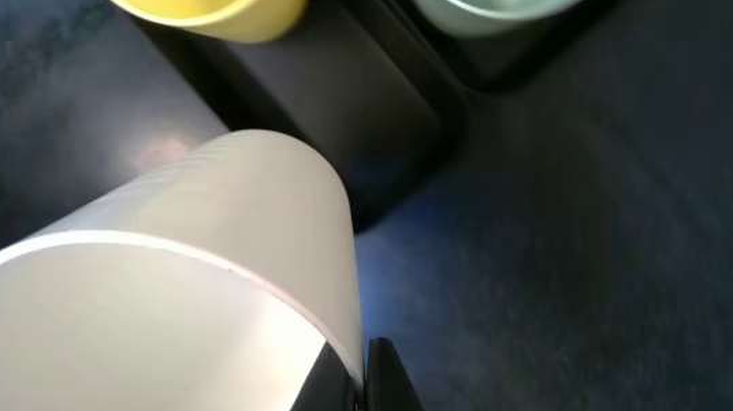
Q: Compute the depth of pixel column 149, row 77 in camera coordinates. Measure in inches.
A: 9.1
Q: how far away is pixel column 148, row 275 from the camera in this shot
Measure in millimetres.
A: 114
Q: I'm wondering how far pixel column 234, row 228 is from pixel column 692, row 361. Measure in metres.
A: 0.274
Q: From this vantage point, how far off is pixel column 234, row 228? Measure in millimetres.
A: 74
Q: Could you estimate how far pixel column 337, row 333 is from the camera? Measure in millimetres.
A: 74
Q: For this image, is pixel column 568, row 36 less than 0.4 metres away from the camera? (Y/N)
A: Y.
